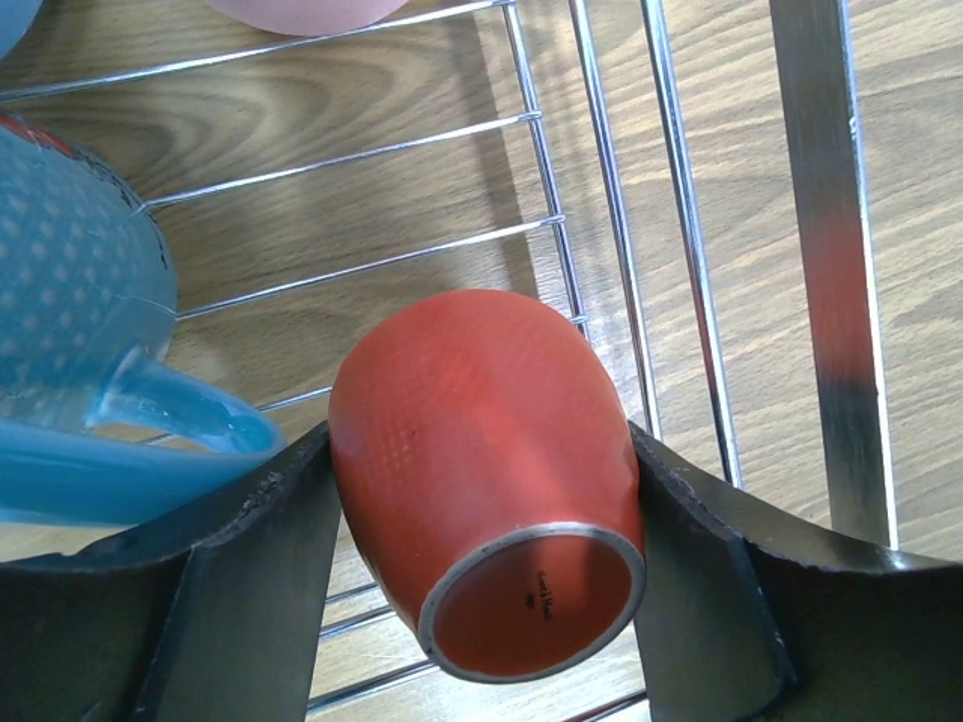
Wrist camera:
To pick up the mug located at <486, 465>, how wide is it across in inches? -> Probably around 2.3 in.
Depth of the mug located at <486, 465> from the viewer in inches? -> About 4.0 in.
How far is the dish rack from where the picture was taken in inches? -> The dish rack sits about 3.4 in away.
